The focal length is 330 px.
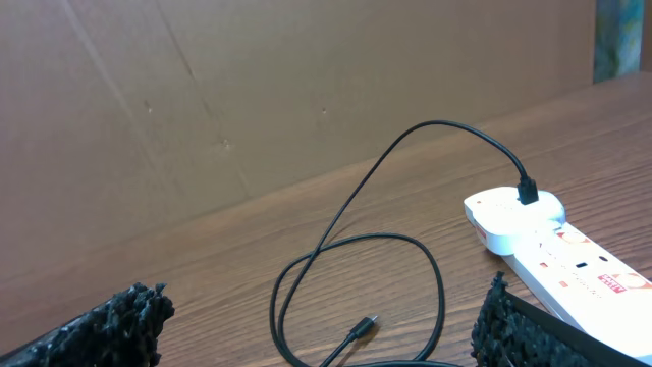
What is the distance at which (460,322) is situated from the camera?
0.277 meters

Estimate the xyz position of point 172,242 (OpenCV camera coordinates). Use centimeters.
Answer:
(-27.6, 11.1, 60.4)

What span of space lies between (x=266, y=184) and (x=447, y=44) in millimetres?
410

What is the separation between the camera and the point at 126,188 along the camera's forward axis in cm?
64.8

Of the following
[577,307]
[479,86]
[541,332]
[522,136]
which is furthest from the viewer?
[479,86]

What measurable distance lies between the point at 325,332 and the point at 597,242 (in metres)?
0.265

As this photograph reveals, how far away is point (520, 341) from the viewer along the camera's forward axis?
7.7 centimetres

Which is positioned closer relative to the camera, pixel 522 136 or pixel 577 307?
pixel 577 307

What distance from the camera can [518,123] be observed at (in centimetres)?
55.2

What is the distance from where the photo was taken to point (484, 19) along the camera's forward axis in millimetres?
540

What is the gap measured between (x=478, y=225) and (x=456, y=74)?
0.350m

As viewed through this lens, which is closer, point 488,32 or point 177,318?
point 177,318

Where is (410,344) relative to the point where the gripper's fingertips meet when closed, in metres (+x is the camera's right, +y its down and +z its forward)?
(0.073, 0.102, 0.182)

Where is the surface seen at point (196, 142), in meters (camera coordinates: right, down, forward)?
(-0.236, -0.073, 0.614)

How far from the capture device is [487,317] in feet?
0.304

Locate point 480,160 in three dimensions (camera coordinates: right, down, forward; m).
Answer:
(0.233, -0.031, 0.489)

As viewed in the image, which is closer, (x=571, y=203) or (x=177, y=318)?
(x=571, y=203)

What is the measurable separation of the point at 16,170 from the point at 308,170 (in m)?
0.556

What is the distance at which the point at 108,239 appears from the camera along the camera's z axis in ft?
2.272

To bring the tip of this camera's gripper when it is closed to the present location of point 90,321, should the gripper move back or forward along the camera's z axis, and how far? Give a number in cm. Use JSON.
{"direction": "back", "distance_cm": 2.5}

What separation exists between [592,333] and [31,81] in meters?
0.808

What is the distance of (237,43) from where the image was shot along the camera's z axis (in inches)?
21.51

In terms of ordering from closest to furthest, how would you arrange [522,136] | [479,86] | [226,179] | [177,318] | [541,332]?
[541,332] < [177,318] < [522,136] < [479,86] < [226,179]

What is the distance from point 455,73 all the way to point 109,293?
682 millimetres

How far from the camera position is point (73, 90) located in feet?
1.869

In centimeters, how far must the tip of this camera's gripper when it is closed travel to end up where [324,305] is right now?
26.8

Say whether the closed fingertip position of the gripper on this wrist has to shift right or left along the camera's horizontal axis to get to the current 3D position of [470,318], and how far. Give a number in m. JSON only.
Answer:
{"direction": "right", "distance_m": 0.124}
